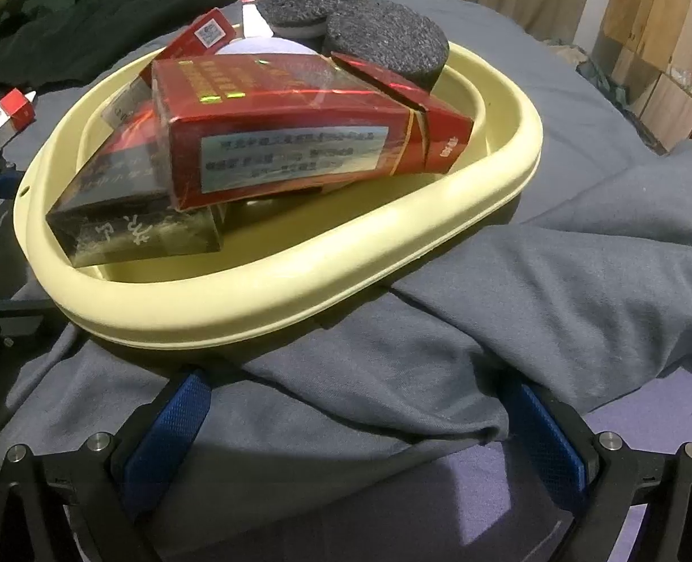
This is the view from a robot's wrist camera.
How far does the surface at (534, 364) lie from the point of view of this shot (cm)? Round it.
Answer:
9 cm
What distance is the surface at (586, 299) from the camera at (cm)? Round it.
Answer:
9 cm
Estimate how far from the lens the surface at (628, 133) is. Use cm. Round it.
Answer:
22 cm
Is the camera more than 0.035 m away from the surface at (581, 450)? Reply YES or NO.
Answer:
YES
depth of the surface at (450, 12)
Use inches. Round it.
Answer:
15 in
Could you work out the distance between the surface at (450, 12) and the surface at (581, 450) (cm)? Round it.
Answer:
54 cm
